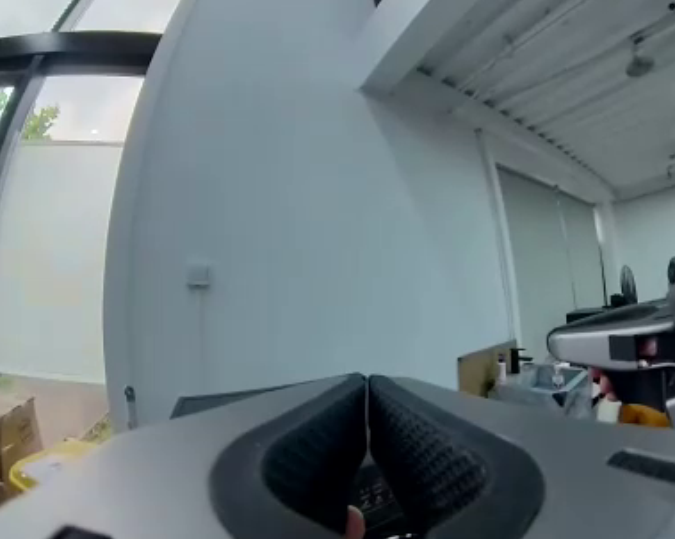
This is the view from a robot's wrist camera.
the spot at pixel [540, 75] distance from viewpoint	144 centimeters.
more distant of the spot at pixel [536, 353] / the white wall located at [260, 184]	The spot at pixel [536, 353].
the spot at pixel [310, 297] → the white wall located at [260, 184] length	60 centimeters.
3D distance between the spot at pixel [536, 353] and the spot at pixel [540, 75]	247 centimeters.
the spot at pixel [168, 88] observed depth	110 centimeters.
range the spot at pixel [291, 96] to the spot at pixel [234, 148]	48 centimeters.
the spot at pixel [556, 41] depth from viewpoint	110 centimeters.
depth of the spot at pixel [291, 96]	135 centimeters.
